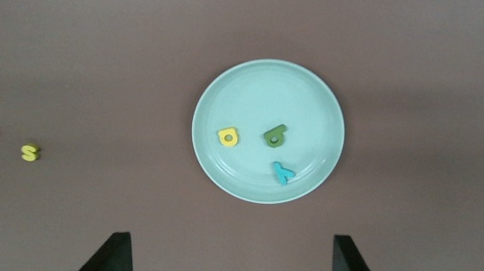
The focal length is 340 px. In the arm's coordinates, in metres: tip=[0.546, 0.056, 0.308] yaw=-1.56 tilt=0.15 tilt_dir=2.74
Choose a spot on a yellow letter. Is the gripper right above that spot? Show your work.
Yellow letter: at (227, 137)
Going straight down, the gripper lands at: (261, 105)
Error right in the picture ≈ -0.046 m
Error up in the picture ≈ -0.045 m
Picture right, in the arm's axes = (cos(yaw), sin(yaw)) = (cos(-1.56), sin(-1.56)) = (0.011, -1.000)
Picture up, in the arm's axes = (-sin(yaw), cos(yaw)) = (1.000, 0.011)
Move = error right * picture right + error up * picture up = -0.046 * (0.011, -1.000) + (-0.045) * (1.000, 0.011) = (-0.046, 0.046) m
New position = tip + move = (0.546, 0.056) + (-0.046, 0.046) = (0.500, 0.102) m
Length of the move = sqrt((-0.046)^2 + 0.046^2) = 0.065 m
Lined up (within 0.02 m)? 0.065 >= 0.02, so no
